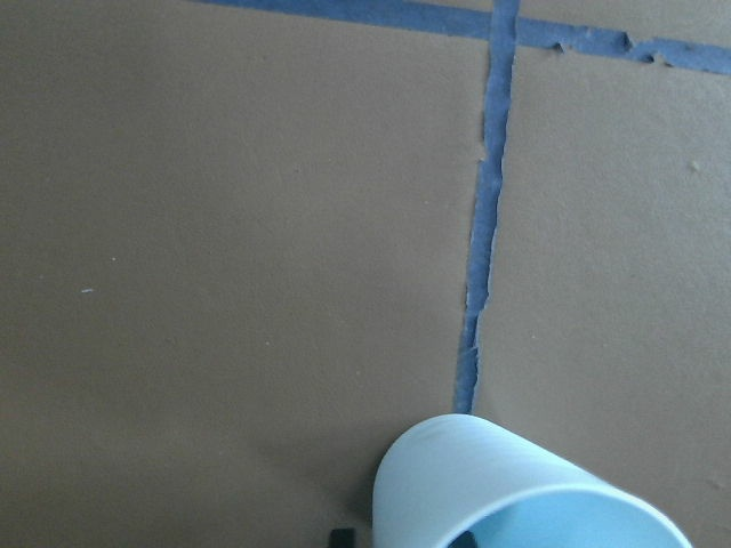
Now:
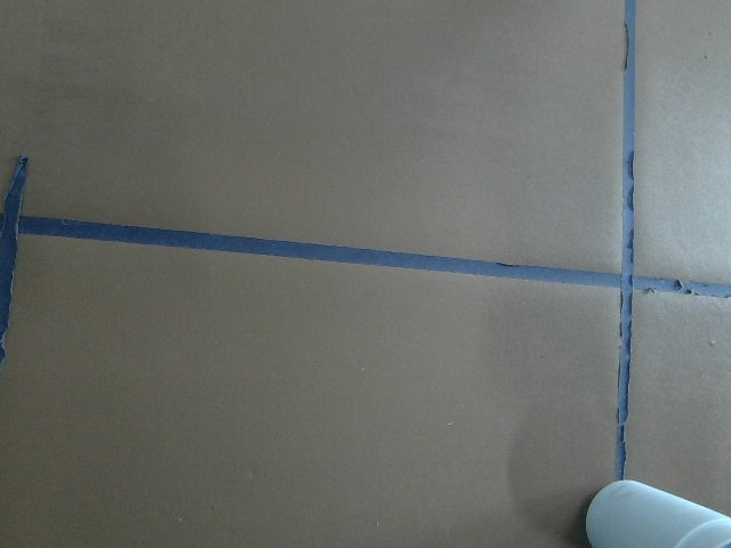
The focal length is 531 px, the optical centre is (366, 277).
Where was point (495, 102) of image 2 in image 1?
out of view
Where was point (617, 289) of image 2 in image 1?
[479, 43]
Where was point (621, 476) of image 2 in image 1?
[466, 412]
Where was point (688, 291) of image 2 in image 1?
[647, 58]
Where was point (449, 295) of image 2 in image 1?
[91, 34]
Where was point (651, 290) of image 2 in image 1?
[560, 50]
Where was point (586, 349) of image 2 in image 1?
[401, 163]
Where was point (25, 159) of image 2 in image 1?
out of view
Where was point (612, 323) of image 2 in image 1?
[465, 113]
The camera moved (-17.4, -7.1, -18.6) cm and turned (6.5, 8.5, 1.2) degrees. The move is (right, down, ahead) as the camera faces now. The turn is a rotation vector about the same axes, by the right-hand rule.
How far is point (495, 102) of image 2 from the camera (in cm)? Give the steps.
Same point in image 1: out of view, so can't triangulate
Depth ≈ 37.0 cm
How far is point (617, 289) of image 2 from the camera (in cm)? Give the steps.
Same point in image 1: (479, 43)
Lens distortion: small
Without the rotation = (479, 43) rotated by (-6.5, -8.5, -1.2) degrees = (392, 114)
Parallax in x = 392 − 617 = -225 px
Pixels from centre = 392 − 366 = 26 px
Depth = (focal length × move right − pixels from centre × move ahead) / parallax = (531 × (-17.4) − 26 × (-18.6)) / (-225) = (-9239.4 − (-483.6)) / (-225) = -8755.8 / (-225) = 38.9 cm
